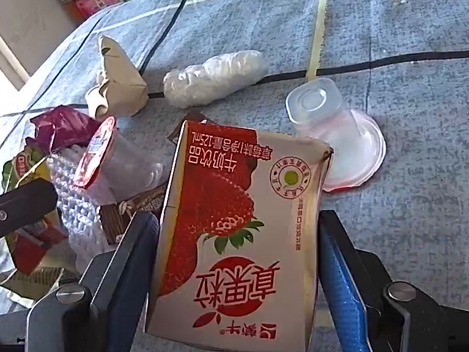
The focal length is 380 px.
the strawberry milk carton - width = 2 inches
